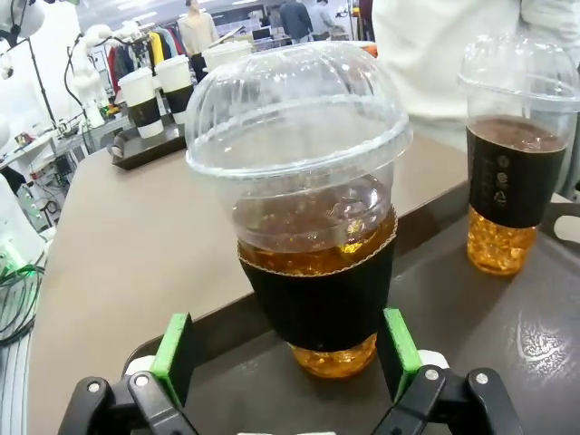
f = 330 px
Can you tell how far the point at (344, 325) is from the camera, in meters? Looks like 0.146 m.
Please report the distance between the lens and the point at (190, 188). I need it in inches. 18.2 in.
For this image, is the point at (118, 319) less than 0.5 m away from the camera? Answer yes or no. yes
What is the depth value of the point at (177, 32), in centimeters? It's roughly 367.7 cm from the lens.
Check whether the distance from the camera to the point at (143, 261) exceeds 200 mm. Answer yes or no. yes
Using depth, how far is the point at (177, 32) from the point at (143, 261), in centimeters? 447.2 cm or so.
